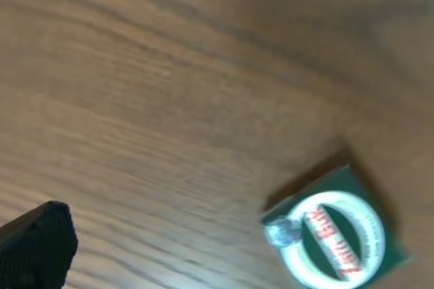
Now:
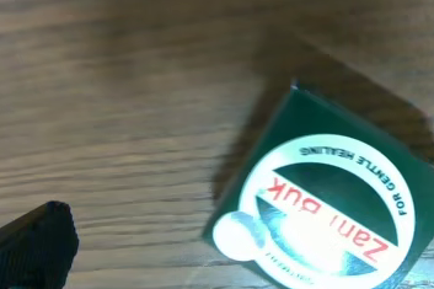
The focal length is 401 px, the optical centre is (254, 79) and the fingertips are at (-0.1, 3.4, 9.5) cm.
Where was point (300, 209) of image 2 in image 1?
[323, 230]
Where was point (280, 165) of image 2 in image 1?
[322, 202]
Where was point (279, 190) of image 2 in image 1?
[317, 214]
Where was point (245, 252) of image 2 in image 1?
[283, 242]
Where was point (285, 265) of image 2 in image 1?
[305, 261]
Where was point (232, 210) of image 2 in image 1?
[283, 215]
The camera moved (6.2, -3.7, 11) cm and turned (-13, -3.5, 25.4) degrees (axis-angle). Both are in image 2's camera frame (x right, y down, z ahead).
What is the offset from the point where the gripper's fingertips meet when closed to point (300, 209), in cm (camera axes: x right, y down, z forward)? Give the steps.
In image 1: (323, 230)
Lens distortion: small
Corrected for the turn = (323, 230) rotated by (13, 3.5, -25.4) degrees = (381, 90)
Parallax in y = 90 − 209 = -119 px
Pixels from centre = 90 − 79 = 11 px
Depth = (focal length × move down − pixels from centre × move ahead) / parallax = (401 × (-3.7) − 11 × 11) / (-119) = (-1483.7 − 121) / (-119) = -1604.7 / (-119) = 13.5 cm
Right of the camera = (x − centre x) × depth / focal length = (300 − 254) × 13.5 / 401 = 1.5 cm
Down from the camera = (y − centre y) × depth / focal length = (209 − 79) × 13.5 / 401 = 4.4 cm
Offset = (right, down, depth) − fingertips = (1.5, 4.4, 13.5) − (-0.1, 3.4, 9.5) = (1.6, 1.0, 4.0) cm
Would closing now pinch that exact spot? no
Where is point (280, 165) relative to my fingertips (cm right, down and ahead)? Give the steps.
In image 1: (322, 202)
Lens distortion: small
Corrected for the turn = (322, 202) rotated by (13, 3.5, -25.4) degrees = (370, 66)
Parallax in y = 66 − 165 = -99 px
Pixels from centre = 66 − 79 = -13 px
Depth = (focal length × move down − pixels from centre × move ahead) / parallax = (401 × (-3.7) − (-13) × 11) / (-99) = (-1483.7 − (-143)) / (-99) = -1340.7 / (-99) = 13.5 cm
Right of the camera = (x − centre x) × depth / focal length = (280 − 254) × 13.5 / 401 = 0.9 cm
Down from the camera = (y − centre y) × depth / focal length = (165 − 79) × 13.5 / 401 = 2.9 cm
Offset = (right, down, depth) − fingertips = (0.9, 2.9, 13.5) − (-0.1, 3.4, 9.5) = (1.0, -0.5, 4.0) cm
Would closing now pinch that exact spot? no
